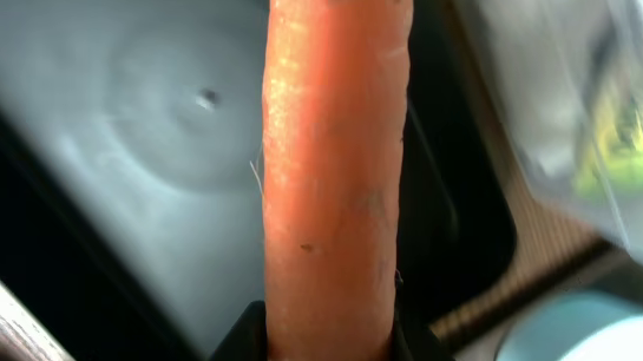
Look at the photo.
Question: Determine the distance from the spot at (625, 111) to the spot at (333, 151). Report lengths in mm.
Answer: 177 mm

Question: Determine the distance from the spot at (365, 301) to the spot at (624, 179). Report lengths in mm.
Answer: 180 mm

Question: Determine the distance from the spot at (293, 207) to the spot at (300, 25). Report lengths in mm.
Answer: 31 mm

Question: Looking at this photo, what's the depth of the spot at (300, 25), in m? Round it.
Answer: 0.07 m

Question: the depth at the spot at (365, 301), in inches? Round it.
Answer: 3 in

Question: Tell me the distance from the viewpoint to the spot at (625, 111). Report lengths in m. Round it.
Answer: 0.17 m

